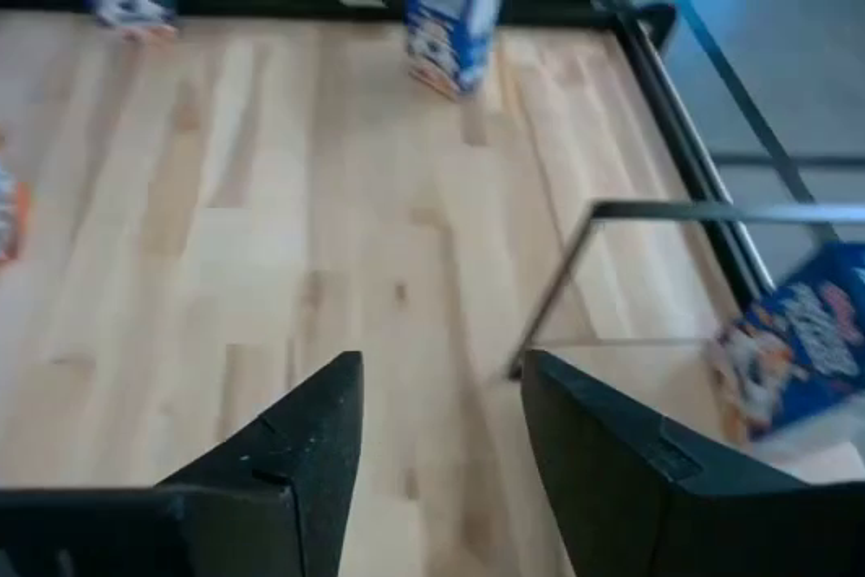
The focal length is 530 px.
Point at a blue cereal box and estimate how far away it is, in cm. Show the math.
Pixel: (449, 23)
Edges: (407, 48), (488, 48)
Size in pixels = 488 - 407 = 81 px
Real size ≈ 8.2 cm
Distance = focal length * real size / size in pixels = 530 * 8.2 / 81 = 53.7 cm
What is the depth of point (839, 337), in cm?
24.8
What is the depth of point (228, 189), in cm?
46.2
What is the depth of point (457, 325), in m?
0.407
